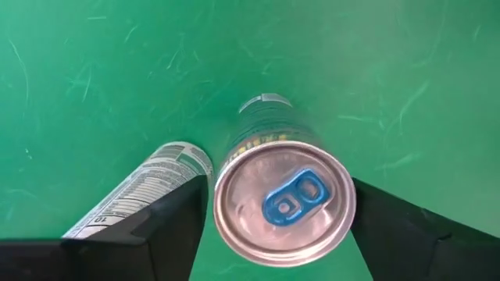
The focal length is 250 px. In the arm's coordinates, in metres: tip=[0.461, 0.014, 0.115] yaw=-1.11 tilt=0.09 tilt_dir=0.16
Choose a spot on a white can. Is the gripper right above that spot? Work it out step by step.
White can: at (177, 162)
Going straight down, the gripper lands at: (275, 186)
Gap right in the picture ≈ -0.061 m
Gap up in the picture ≈ -0.013 m, after correcting for the viewing angle (in raw pixels, the point is above the landing spot)
Picture right, in the arm's axes = (cos(yaw), sin(yaw)) = (cos(-1.11), sin(-1.11)) = (0.445, -0.896)
Picture up, in the arm's axes = (-sin(yaw), cos(yaw)) = (0.896, 0.445)
Move = gap right · picture right + gap up · picture up = -0.061 · (0.445, -0.896) + (-0.013) · (0.896, 0.445) = (-0.039, 0.049) m
New position = tip + move = (0.461, 0.014) + (-0.039, 0.049) = (0.422, 0.063) m
Distance to move = √((-0.039)² + 0.049²) = 0.063 m
Lined up (within 0.02 m)? 0.063 ≥ 0.02, so no
